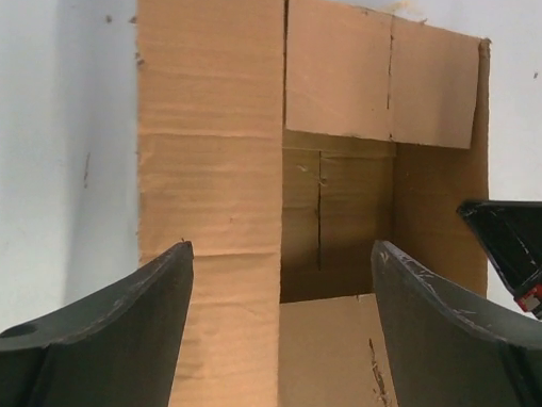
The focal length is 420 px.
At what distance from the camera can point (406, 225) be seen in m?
0.383

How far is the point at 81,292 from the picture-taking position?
0.306 m

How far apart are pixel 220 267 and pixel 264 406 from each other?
86mm

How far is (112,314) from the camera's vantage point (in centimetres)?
8.5

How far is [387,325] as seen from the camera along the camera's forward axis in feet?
0.415

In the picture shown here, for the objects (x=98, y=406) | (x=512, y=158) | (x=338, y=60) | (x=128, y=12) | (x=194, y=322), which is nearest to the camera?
(x=98, y=406)

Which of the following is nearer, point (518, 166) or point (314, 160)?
point (314, 160)

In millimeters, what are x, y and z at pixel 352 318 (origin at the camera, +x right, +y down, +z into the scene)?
(57, 80, 290)

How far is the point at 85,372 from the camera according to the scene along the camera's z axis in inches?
2.84

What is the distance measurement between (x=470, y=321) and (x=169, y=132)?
18.2 cm

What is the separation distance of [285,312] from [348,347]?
0.167 ft

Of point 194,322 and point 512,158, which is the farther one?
point 512,158

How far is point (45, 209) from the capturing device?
295mm

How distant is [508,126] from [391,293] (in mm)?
412

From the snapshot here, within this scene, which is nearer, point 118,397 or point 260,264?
point 118,397

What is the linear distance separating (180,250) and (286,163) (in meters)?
0.226

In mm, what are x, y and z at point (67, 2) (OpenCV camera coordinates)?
(-144, -142, 293)

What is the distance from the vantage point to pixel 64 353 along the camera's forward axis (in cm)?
6.5

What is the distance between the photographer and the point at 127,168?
31.2 centimetres

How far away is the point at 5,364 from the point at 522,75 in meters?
0.533

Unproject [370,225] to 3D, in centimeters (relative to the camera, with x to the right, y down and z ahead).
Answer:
(9.2, 2.0, 38.4)

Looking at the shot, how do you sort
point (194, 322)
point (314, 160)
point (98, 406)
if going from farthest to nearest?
point (314, 160), point (194, 322), point (98, 406)

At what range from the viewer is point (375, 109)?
27.2 cm
